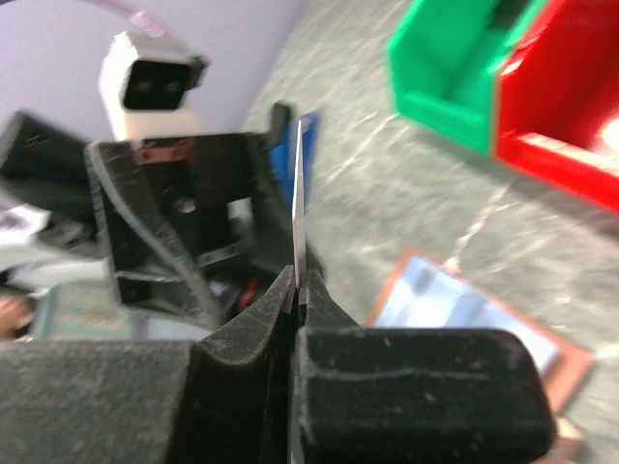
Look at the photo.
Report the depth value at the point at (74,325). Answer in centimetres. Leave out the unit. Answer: 73.9
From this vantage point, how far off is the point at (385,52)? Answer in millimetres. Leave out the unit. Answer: 450
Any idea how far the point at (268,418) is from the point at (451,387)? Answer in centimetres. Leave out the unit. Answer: 3.9
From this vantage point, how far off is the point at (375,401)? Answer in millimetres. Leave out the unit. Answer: 30
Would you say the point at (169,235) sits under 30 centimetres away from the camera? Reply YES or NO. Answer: YES
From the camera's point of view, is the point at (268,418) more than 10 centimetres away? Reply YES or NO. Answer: NO
